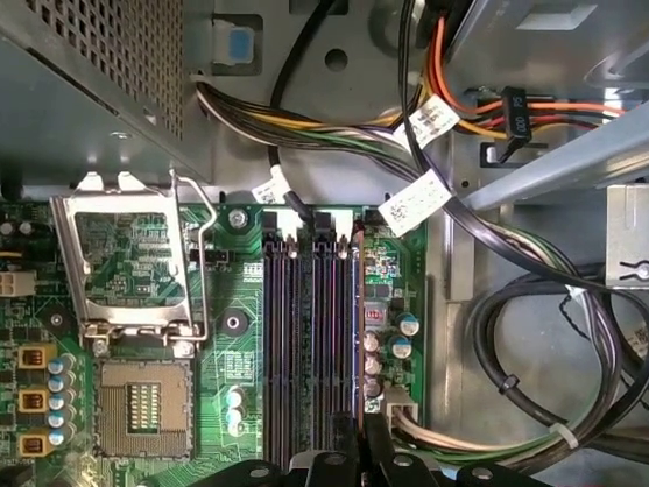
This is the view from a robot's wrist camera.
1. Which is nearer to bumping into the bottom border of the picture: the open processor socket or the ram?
The open processor socket
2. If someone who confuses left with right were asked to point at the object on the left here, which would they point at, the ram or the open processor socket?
The ram
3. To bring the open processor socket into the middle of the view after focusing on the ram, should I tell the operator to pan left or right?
Left
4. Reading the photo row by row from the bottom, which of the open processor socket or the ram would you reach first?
The open processor socket
